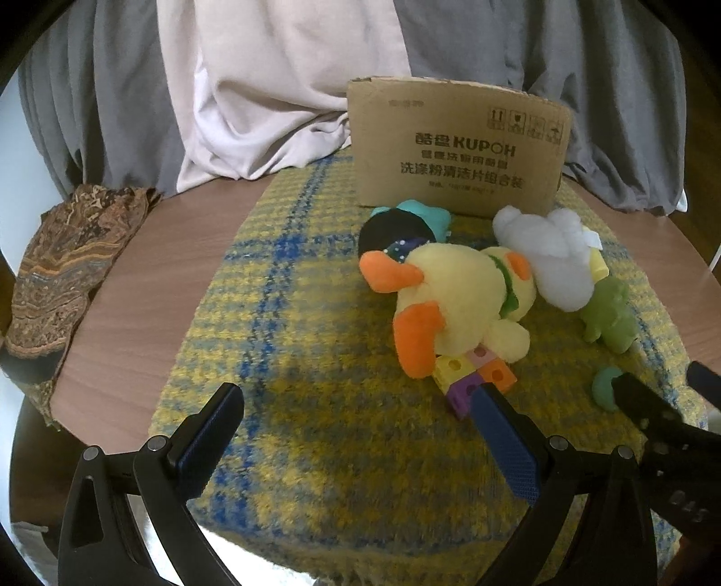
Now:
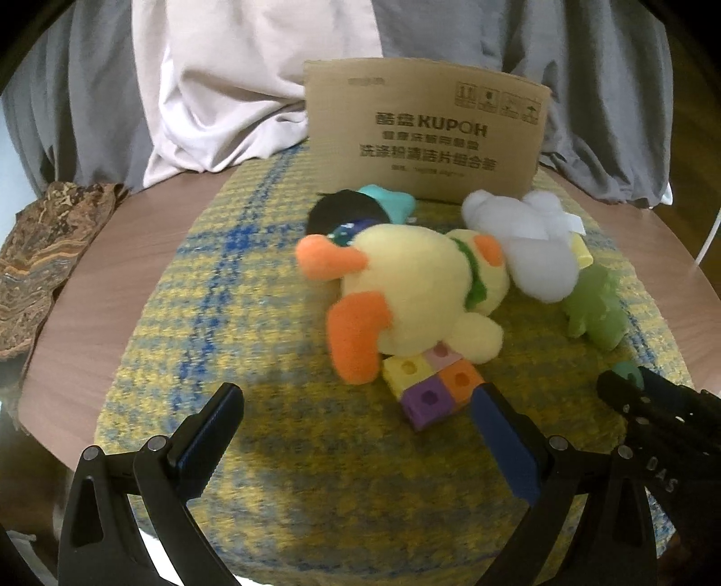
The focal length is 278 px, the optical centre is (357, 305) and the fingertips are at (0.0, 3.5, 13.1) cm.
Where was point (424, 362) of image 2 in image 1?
[467, 361]
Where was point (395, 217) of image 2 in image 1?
[436, 232]
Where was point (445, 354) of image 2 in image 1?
[483, 354]
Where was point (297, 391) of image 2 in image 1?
[356, 386]
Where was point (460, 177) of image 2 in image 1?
[491, 194]
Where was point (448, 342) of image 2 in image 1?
[486, 344]
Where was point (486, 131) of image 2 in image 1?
[515, 152]
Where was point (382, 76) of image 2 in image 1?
[421, 99]
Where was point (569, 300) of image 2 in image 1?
[586, 309]
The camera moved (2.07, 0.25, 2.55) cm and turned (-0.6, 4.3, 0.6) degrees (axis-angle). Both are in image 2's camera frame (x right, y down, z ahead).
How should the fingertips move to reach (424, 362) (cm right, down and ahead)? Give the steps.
Same point in image 1: (467, 361)
Lens distortion: too large to triangulate
Depth by eye: about 13.7 cm
Right of the camera = (x - centre x) * depth / focal length = (424 - 357) * 13.7 / 278 = 3.3 cm
Down from the camera = (y - centre y) * depth / focal length = (362 - 305) * 13.7 / 278 = 2.8 cm
From the fingertips = (right, down, depth) - fingertips = (3.3, 2.8, 13.7) - (0.0, 3.5, 13.1) = (3.3, -0.7, 0.6) cm
If I closed now, would that point be between the fingertips? maybe
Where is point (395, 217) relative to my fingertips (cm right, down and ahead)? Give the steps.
Same point in image 1: (436, 232)
Lens distortion: too large to triangulate
Depth by eye: about 21.8 cm
Right of the camera: about 3.1 cm
Down from the camera: about -7.2 cm
From the fingertips = (right, down, depth) - fingertips = (3.1, -7.2, 21.8) - (0.0, 3.5, 13.1) = (3.1, -10.7, 8.7) cm
If I closed now, would that point be between the fingertips? no
